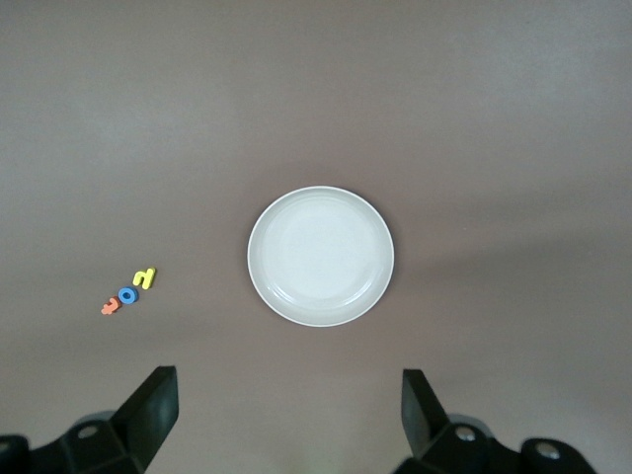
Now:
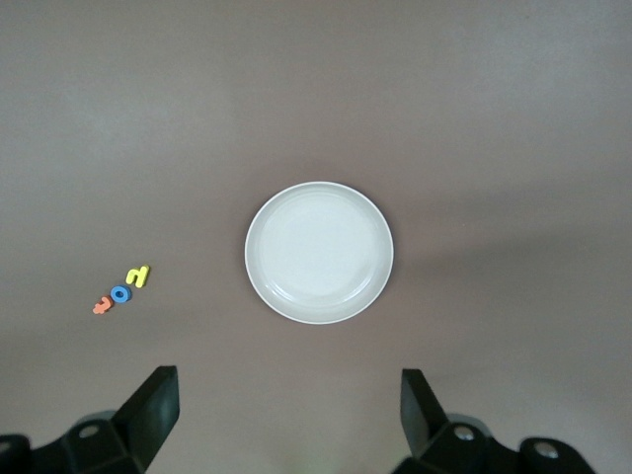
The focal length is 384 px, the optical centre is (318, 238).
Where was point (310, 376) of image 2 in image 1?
[312, 378]
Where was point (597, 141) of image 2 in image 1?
[600, 145]
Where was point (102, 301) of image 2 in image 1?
[110, 302]
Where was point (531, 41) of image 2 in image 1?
[532, 46]
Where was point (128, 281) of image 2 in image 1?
[135, 283]
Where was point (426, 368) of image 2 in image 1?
[428, 370]
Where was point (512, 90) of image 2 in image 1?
[512, 95]
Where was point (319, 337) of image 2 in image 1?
[321, 339]
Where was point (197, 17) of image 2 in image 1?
[201, 26]
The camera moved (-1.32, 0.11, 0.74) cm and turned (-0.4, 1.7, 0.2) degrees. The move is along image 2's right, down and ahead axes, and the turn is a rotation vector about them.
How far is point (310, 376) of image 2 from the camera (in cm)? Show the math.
In image 1: (312, 378)
Lens distortion: small
Corrected for the turn = (312, 378) rotated by (0.4, -1.7, -0.2) degrees = (301, 375)
Disparity in x = 301 - 310 = -9 px, too small to triangulate
Estimated depth ≈ 58.1 cm
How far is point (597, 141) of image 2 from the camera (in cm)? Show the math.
In image 1: (600, 145)
Lens distortion: small
Corrected for the turn = (600, 145) rotated by (0.4, -1.7, -0.2) degrees = (583, 143)
Disparity in x = 583 - 597 = -14 px
Pixels from centre = 583 - 318 = 265 px
Depth = (focal length · move right - pixels from centre · move ahead) / disparity = (384 · (-1.32) - 265 · 0.74) / (-14) = (-506.88 - 196.1) / (-14) = -702.98 / (-14) = 50.2 cm
